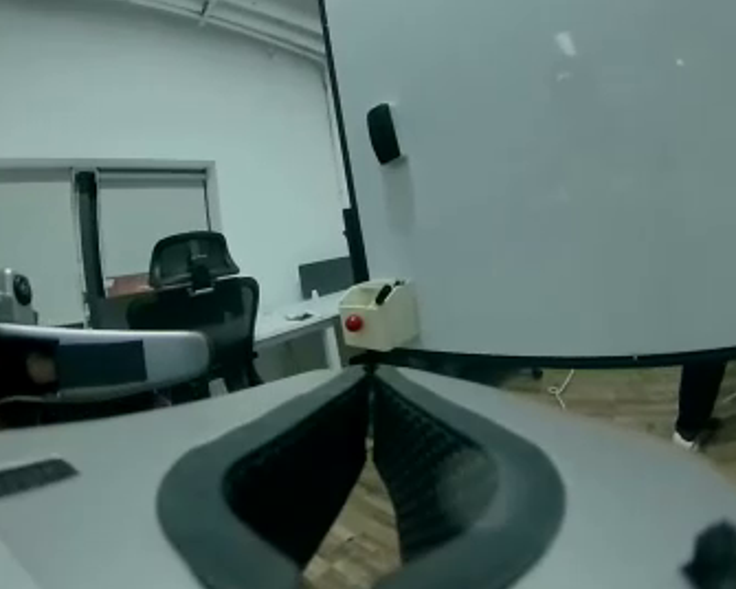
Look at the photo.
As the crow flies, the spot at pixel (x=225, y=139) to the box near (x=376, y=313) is two hundred eight centimetres.
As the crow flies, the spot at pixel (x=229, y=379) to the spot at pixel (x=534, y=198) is one hundred thirty-four centimetres.
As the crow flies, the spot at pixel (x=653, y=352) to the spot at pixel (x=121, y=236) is two hundred forty-three centimetres.
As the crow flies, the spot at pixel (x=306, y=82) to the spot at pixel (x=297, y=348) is two hundred twenty centimetres.
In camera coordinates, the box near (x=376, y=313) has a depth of fifty-nine centimetres.
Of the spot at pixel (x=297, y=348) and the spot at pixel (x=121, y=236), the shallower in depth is the spot at pixel (x=121, y=236).
